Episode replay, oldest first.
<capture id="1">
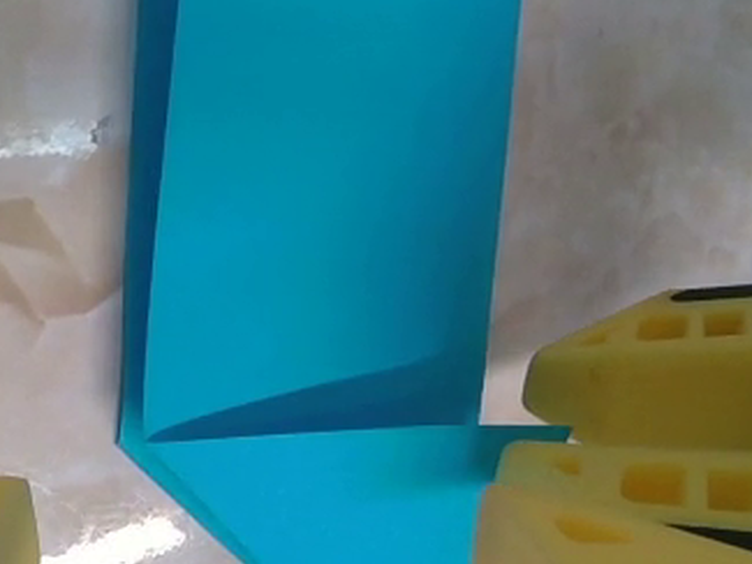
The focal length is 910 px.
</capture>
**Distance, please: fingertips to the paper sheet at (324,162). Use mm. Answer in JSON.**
{"result_mm": 92}

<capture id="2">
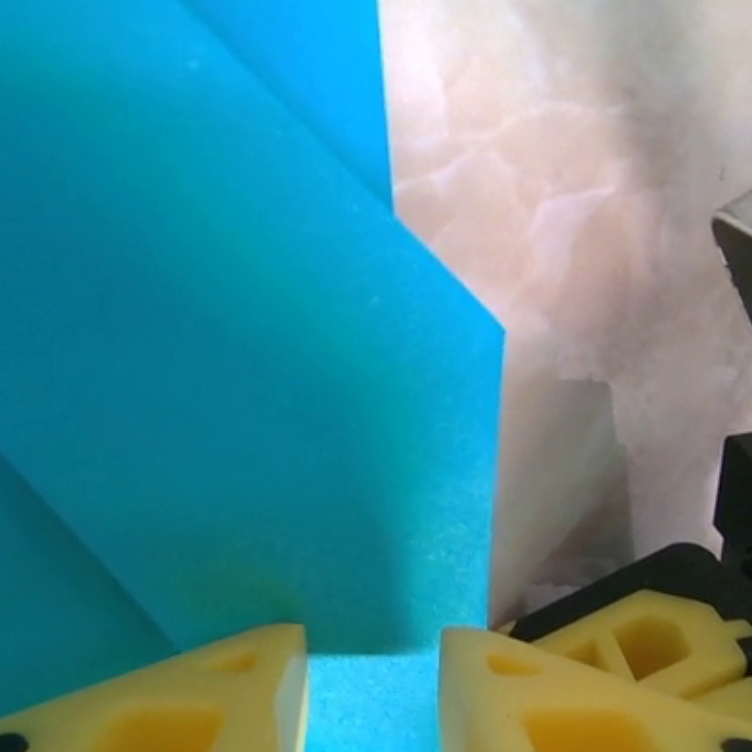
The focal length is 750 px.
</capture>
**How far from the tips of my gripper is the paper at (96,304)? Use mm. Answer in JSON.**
{"result_mm": 55}

